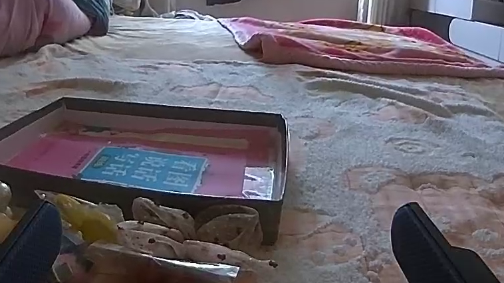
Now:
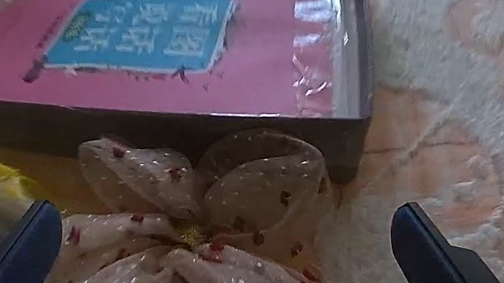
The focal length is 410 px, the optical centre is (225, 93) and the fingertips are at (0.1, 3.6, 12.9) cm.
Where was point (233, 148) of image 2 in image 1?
[213, 212]
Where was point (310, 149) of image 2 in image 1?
[253, 211]
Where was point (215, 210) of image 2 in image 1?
[203, 234]
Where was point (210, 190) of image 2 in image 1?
[201, 227]
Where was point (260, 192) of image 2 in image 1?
[226, 227]
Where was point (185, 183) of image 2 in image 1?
[190, 220]
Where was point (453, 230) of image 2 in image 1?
[330, 264]
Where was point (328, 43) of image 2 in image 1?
[265, 189]
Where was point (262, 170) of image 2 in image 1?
[228, 217]
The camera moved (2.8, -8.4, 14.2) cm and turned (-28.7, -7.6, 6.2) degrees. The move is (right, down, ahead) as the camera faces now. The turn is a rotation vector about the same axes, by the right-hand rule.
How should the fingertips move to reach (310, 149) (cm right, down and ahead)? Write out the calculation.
In image 1: (253, 211)
Lens distortion: small
Without the rotation = (253, 211) rotated by (28.7, 7.6, -6.2) degrees = (310, -6)
Parallax in y = -6 - 149 = -155 px
Pixels from centre = -6 - 93 = -99 px
Depth = (focal length * move down - pixels from centre * move ahead) / parallax = (410 * (-8.4) - (-99) * 14.2) / (-155) = (-3444 - (-1405.8)) / (-155) = -2038.2 / (-155) = 13.1 cm
Right of the camera = (x - centre x) * depth / focal length = (310 - 225) * 13.1 / 410 = 2.7 cm
Down from the camera = (y - centre y) * depth / focal length = (149 - 93) * 13.1 / 410 = 1.8 cm
Offset = (right, down, depth) - fingertips = (2.7, 1.8, 13.1) - (0.1, 3.6, 12.9) = (2.6, -1.8, 0.2) cm
Is that point where the fingertips would close? maybe
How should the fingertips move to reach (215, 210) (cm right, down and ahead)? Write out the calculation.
In image 1: (203, 234)
Lens distortion: small
Without the rotation = (203, 234) rotated by (28.7, 7.6, -6.2) degrees = (262, 21)
Parallax in y = 21 - 210 = -189 px
Pixels from centre = 21 - 93 = -72 px
Depth = (focal length * move down - pixels from centre * move ahead) / parallax = (410 * (-8.4) - (-72) * 14.2) / (-189) = (-3444 - (-1022.4)) / (-189) = -2421.6 / (-189) = 12.8 cm
Right of the camera = (x - centre x) * depth / focal length = (215 - 225) * 12.8 / 410 = -0.3 cm
Down from the camera = (y - centre y) * depth / focal length = (210 - 93) * 12.8 / 410 = 3.7 cm
Offset = (right, down, depth) - fingertips = (-0.3, 3.7, 12.8) - (0.1, 3.6, 12.9) = (-0.4, 0.1, -0.1) cm
Is that point where the fingertips would close? yes
